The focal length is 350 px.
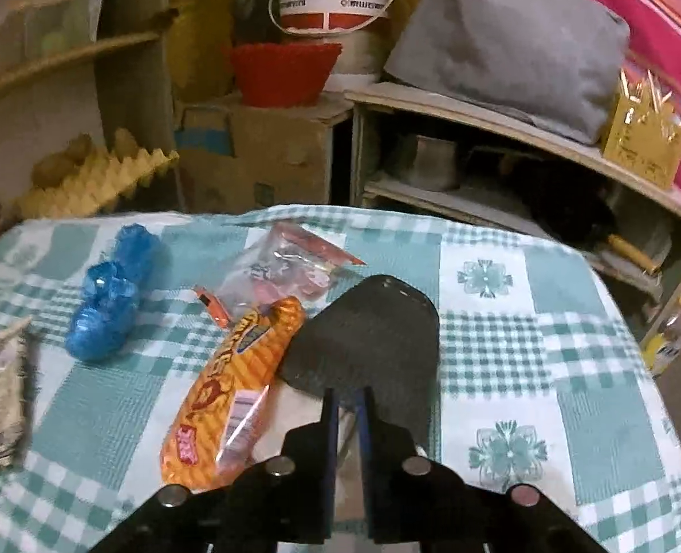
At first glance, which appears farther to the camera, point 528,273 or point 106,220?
point 106,220

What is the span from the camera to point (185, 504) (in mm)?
60

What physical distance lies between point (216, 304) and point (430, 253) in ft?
0.570

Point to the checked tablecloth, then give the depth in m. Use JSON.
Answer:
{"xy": [511, 285], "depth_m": 0.267}

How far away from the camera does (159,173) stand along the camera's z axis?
0.612 meters

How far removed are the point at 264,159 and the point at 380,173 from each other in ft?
0.911

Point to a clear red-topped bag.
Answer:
(282,268)

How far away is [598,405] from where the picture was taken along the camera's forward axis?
0.571 feet

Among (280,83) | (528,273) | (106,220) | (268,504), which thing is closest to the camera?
(268,504)

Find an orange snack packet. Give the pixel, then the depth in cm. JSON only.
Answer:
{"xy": [231, 388], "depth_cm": 14.4}

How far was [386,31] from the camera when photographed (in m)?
0.710

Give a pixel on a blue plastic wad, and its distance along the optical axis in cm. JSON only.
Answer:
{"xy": [110, 297], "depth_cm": 18.0}

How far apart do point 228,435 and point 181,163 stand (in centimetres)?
69.2

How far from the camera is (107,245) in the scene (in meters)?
0.284

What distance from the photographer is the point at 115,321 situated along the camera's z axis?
0.599 ft

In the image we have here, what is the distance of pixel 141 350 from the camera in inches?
7.91

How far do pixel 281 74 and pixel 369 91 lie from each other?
16.4 centimetres

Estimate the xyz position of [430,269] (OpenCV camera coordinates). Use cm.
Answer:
(7.2, -0.6, 27.7)

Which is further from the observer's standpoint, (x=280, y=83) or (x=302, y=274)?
(x=280, y=83)

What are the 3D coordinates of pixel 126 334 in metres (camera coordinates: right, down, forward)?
(-0.139, 0.035, 0.195)

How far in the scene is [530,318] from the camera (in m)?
0.238
